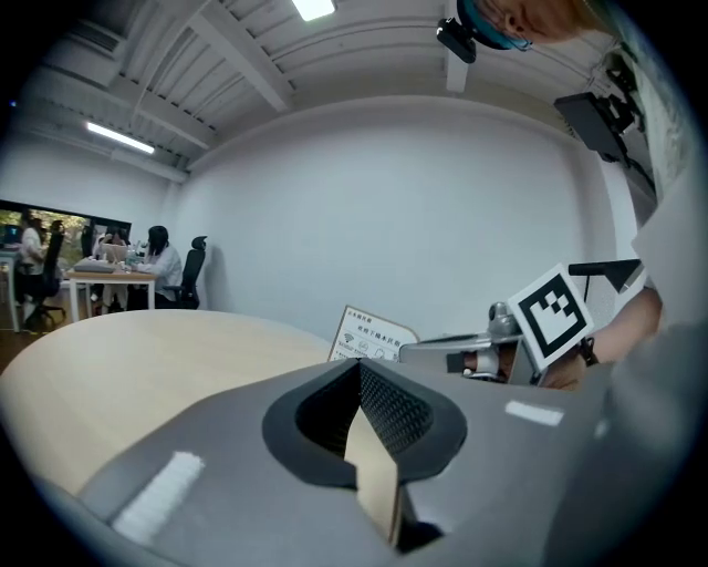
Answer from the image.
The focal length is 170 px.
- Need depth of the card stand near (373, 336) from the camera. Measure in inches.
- 8.1 in
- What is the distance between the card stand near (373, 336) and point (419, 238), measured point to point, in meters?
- 0.979 m
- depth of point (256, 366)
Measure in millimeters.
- 367 mm
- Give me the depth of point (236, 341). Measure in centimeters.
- 45.6 cm
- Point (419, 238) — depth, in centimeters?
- 102.9 cm
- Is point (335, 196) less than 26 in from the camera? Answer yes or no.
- No
